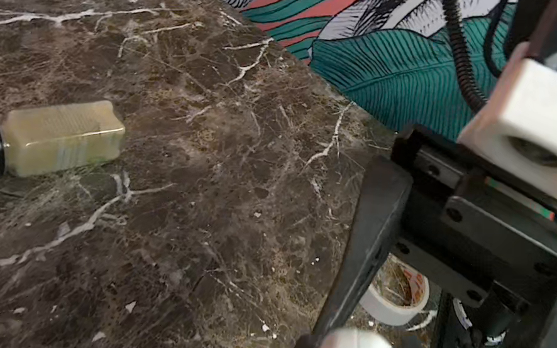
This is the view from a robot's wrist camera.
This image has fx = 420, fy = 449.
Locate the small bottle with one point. (55, 140)
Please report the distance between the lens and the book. This image doesn't seem to have a book in it.
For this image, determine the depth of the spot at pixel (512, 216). The depth is 159mm.
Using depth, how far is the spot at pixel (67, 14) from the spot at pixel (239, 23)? My estimate is 256mm.
